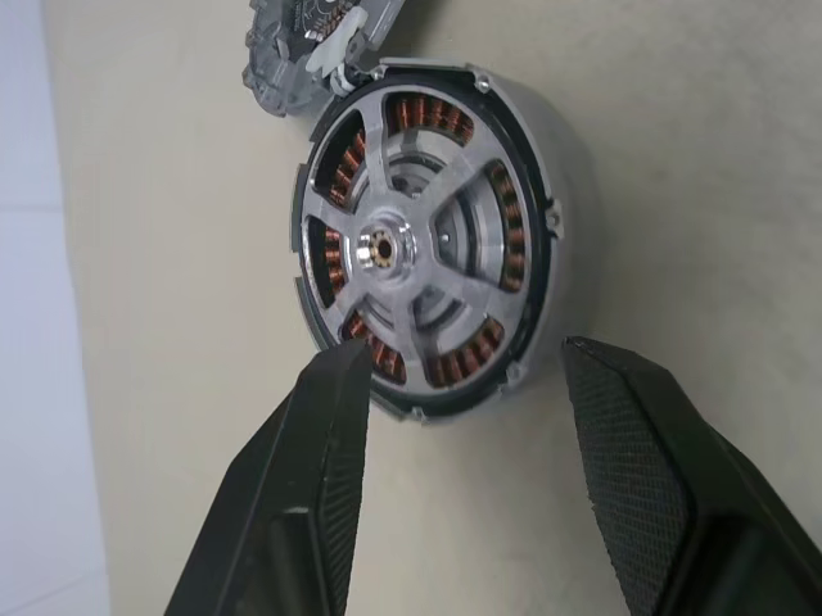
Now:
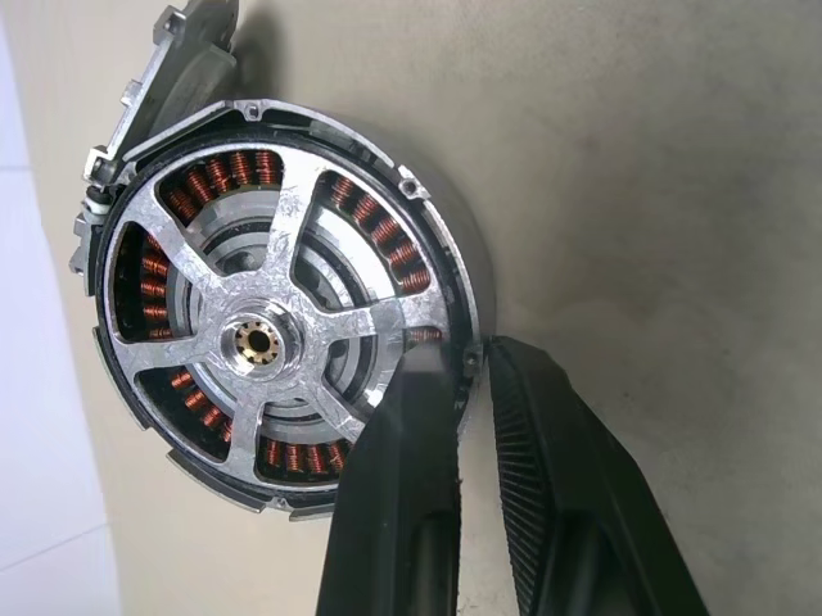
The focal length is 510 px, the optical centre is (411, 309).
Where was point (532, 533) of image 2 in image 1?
on the gripper
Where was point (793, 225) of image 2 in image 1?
out of view
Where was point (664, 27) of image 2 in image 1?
out of view
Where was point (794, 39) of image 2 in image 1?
out of view
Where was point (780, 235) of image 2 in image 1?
out of view
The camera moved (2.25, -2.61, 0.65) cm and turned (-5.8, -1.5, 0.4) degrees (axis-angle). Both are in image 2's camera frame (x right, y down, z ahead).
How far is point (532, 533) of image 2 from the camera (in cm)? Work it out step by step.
Same point in image 1: it moves with the camera, so can't triangulate
Estimated depth ≈ 6.7 cm
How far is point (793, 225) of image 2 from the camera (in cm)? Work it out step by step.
Same point in image 1: out of view, so can't triangulate
Estimated depth ≈ 7.8 cm
